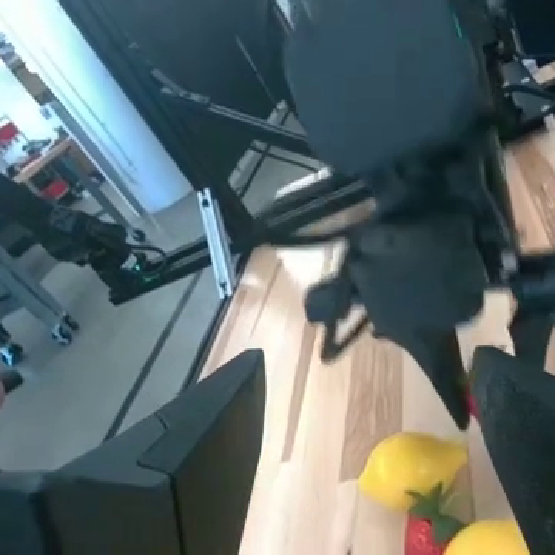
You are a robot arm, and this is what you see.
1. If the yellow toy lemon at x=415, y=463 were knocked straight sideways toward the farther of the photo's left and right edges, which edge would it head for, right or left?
left
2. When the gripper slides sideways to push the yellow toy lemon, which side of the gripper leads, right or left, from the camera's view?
right
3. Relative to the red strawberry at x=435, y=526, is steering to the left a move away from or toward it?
away from
